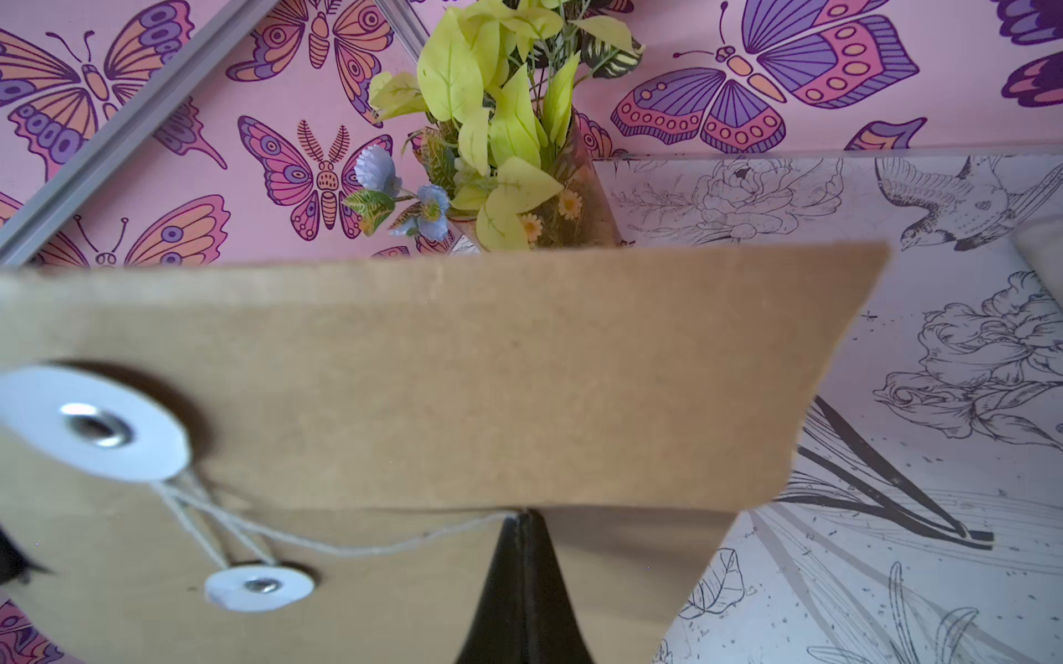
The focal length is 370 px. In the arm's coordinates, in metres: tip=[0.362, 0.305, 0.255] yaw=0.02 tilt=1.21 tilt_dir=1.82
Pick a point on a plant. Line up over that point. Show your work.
Plant: pixel (493, 84)
Where the gripper would land: (524, 538)
Error right in the picture ≈ -0.038 m
Error up in the picture ≈ 0.344 m
Picture right, in the arm's axes = (cos(yaw), sin(yaw)) = (cos(0.02), sin(0.02)) = (1.000, 0.020)
Picture up, in the arm's axes = (-sin(yaw), cos(yaw)) = (-0.020, 1.000)
Move = error right · picture right + error up · picture up = -0.038 · (1.000, 0.020) + 0.344 · (-0.020, 1.000) = (-0.045, 0.343) m
Target = tip + move = (0.362, 0.305) + (-0.045, 0.343) = (0.317, 0.648) m
Length of the move = √((-0.045)² + 0.343²) = 0.346 m
Lined up before moving (within 0.02 m)? 0.346 ≥ 0.02, so no
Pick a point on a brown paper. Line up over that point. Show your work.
Brown paper: pixel (640, 365)
Where the gripper would land: (524, 538)
Error right in the picture ≈ 0.044 m
Error up in the picture ≈ 0.013 m
Picture right, in the arm's axes = (cos(yaw), sin(yaw)) = (cos(0.02), sin(0.02)) = (1.000, 0.020)
Picture up, in the arm's axes = (-sin(yaw), cos(yaw)) = (-0.020, 1.000)
Move = error right · picture right + error up · picture up = 0.044 · (1.000, 0.020) + 0.013 · (-0.020, 1.000) = (0.044, 0.014) m
Target = tip + move = (0.362, 0.305) + (0.044, 0.014) = (0.406, 0.319) m
Length of the move = √(0.044² + 0.014²) = 0.046 m
Lined up before moving (within 0.02 m)? 0.046 ≥ 0.02, so no
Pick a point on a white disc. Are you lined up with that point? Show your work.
White disc: pixel (249, 589)
Where the gripper would land: (524, 538)
Error right in the picture ≈ -0.081 m
Error up in the picture ≈ -0.008 m
Picture right, in the arm's axes = (cos(yaw), sin(yaw)) = (cos(0.02), sin(0.02)) = (1.000, 0.020)
Picture up, in the arm's axes = (-sin(yaw), cos(yaw)) = (-0.020, 1.000)
Move = error right · picture right + error up · picture up = -0.081 · (1.000, 0.020) + (-0.008) · (-0.020, 1.000) = (-0.081, -0.010) m
Target = tip + move = (0.362, 0.305) + (-0.081, -0.010) = (0.281, 0.295) m
Length of the move = √((-0.081)² + (-0.010)²) = 0.082 m
Lined up (within 0.02 m)? 0.082 ≥ 0.02, so no
